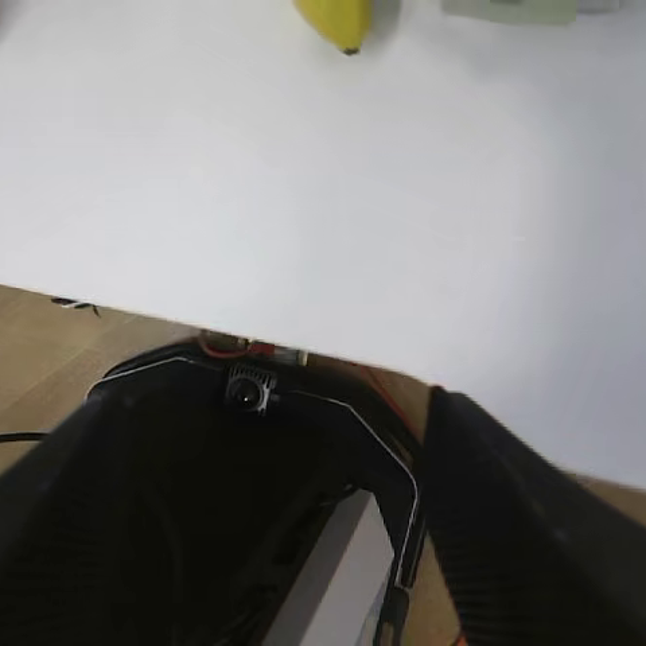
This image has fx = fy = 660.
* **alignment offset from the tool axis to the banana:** right 3.4 centimetres / up 6.4 centimetres
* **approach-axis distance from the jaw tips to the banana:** 20.0 centimetres
